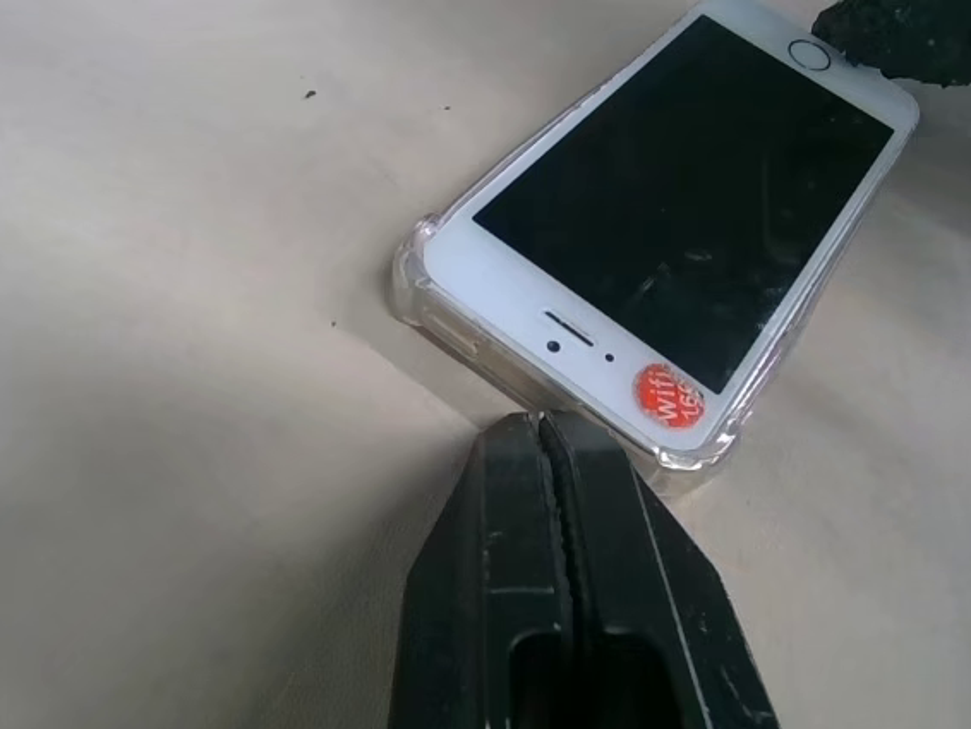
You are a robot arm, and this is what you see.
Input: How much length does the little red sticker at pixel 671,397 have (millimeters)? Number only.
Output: 12
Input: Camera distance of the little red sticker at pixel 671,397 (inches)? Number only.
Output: 4.2
